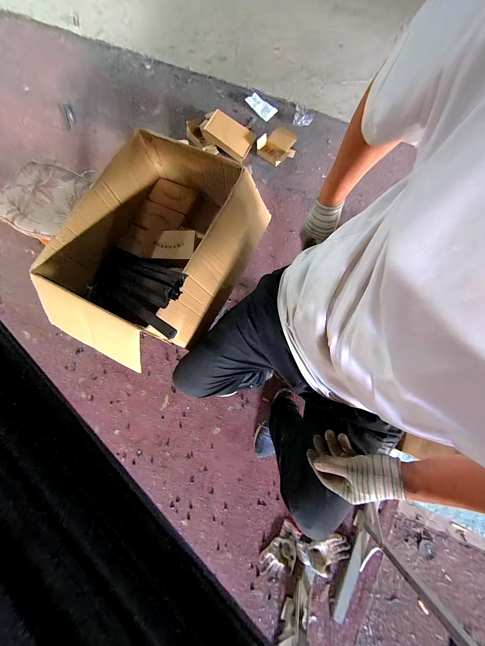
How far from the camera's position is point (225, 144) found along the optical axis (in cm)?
125.7

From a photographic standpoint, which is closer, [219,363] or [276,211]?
[219,363]

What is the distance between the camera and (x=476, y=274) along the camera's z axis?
5.49 inches

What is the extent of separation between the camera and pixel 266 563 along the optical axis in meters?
0.816

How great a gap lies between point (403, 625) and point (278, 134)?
89.99 inches

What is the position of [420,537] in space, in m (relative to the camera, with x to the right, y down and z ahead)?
(0.681, 0.823, 0.838)

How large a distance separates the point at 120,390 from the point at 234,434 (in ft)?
1.785

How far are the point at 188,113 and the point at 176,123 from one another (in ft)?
0.335

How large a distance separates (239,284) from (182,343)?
651 mm

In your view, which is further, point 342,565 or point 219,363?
point 342,565

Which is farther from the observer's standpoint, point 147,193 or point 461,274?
point 147,193

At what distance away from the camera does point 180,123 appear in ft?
4.489

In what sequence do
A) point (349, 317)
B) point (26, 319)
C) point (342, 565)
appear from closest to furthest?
point (349, 317), point (342, 565), point (26, 319)

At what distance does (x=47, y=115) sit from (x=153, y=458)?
220.9cm

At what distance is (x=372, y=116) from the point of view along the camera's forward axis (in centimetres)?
25.4

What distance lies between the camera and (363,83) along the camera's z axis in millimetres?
1323

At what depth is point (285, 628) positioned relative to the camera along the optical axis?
0.779 meters

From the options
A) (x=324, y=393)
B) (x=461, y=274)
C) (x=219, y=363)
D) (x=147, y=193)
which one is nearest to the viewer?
(x=461, y=274)

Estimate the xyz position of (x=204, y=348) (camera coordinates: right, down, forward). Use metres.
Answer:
(-0.086, 0.058, 0.496)

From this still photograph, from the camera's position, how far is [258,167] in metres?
1.257

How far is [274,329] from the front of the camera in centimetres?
46.2

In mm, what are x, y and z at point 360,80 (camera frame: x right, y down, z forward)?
(729, -1501, 1356)

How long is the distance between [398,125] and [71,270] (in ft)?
2.473
